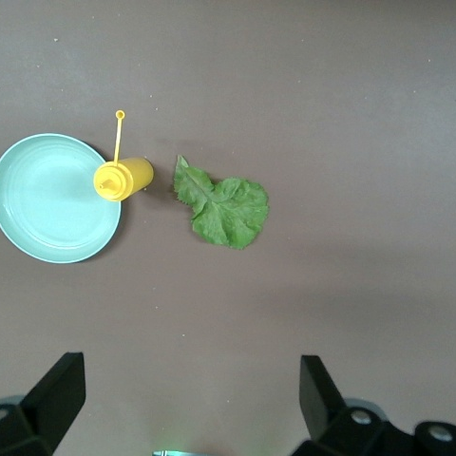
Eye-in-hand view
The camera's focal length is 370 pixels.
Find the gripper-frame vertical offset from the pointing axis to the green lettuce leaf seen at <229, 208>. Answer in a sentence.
The up/down move of the end effector in its own frame that lines it up with the green lettuce leaf seen at <229, 208> is 4.5 centimeters up.
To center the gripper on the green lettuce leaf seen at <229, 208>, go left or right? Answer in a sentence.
Compared with the jaws, the green lettuce leaf seen at <229, 208> is off to the right.
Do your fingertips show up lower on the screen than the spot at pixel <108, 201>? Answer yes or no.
Yes.
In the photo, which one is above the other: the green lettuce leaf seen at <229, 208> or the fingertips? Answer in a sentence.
The green lettuce leaf seen at <229, 208> appears above the fingertips in the photo.
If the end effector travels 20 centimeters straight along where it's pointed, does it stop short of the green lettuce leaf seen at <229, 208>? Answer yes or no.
yes
